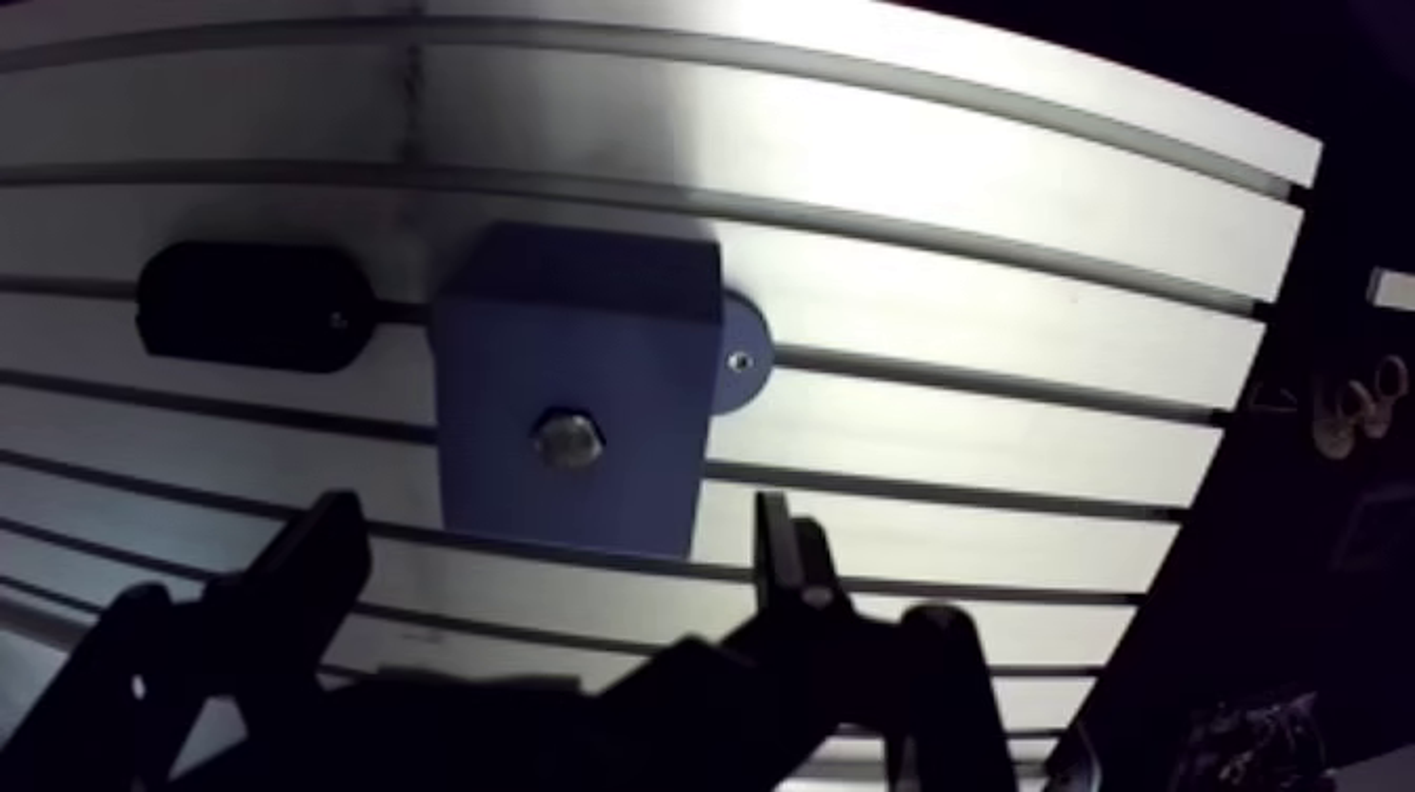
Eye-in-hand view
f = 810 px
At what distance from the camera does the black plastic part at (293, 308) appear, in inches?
10.1 inches
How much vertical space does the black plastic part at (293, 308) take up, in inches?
0.7 inches
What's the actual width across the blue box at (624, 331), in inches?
2.9 inches
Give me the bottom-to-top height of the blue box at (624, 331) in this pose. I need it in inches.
2.8 inches
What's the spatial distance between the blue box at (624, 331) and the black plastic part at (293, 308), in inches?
5.4 inches
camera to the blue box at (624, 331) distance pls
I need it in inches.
7.9 inches
